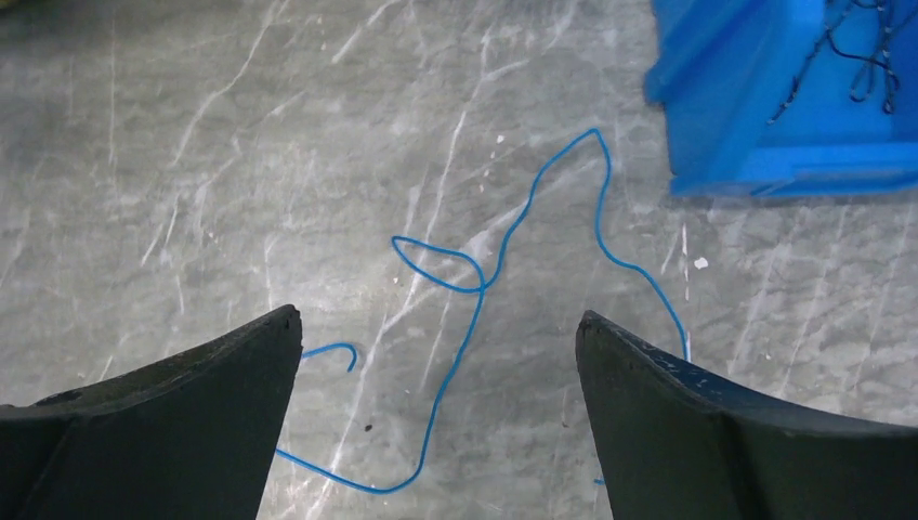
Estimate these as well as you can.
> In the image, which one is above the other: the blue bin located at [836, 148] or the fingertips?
the blue bin located at [836, 148]
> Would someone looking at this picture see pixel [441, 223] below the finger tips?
no
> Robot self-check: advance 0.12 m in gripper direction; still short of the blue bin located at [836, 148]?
no
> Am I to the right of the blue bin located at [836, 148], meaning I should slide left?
no
